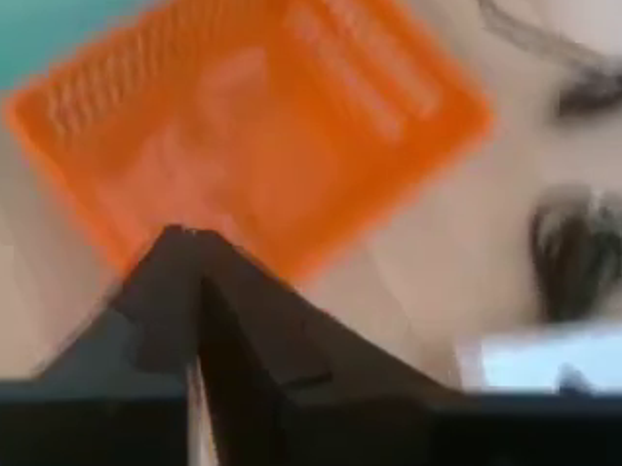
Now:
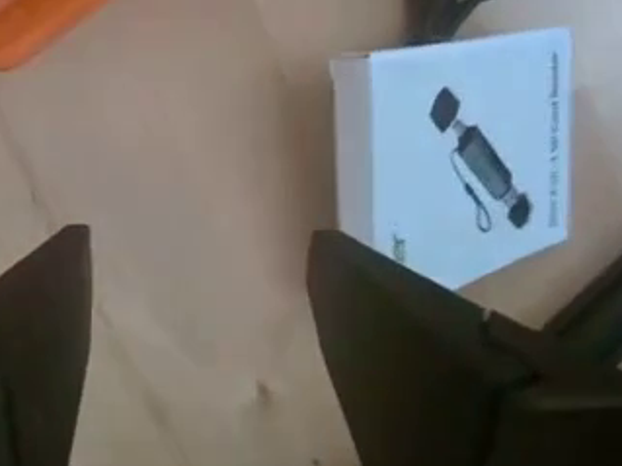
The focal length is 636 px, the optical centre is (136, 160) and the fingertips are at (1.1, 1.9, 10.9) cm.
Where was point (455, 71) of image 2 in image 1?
[579, 353]
